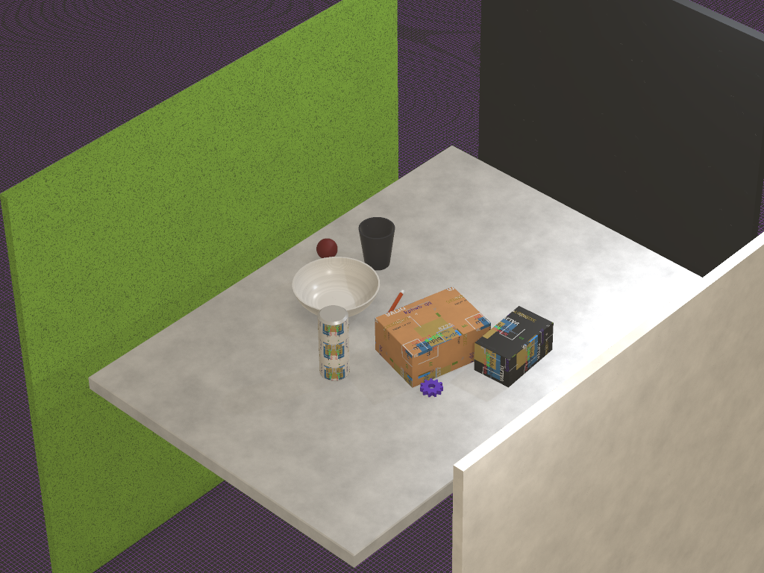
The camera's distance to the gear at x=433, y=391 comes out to 4.1 m.
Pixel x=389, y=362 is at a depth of 4.2 m.
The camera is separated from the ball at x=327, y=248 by 4.4 m.
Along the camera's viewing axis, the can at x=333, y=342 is 4.1 m out.
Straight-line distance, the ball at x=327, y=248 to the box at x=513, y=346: 0.5 m.
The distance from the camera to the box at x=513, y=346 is 4.1 m.
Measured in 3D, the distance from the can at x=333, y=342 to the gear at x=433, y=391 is 0.2 m.
